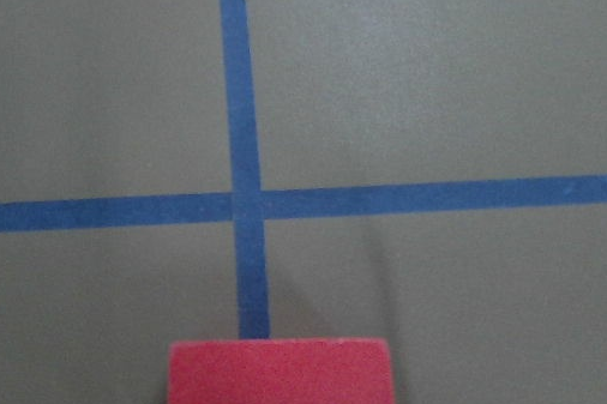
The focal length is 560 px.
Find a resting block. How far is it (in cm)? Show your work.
Position in the image: (256, 384)
Edges: (169, 383), (392, 383)
Span in pixels = 392 − 169 = 223 px
Real span ≈ 5.9 cm
Depth = focal length × real span ÷ span in pixels = 560 × 5.9 ÷ 223 = 14.8 cm
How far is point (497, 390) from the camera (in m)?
0.170
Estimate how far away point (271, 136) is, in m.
0.196
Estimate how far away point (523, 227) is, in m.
0.186
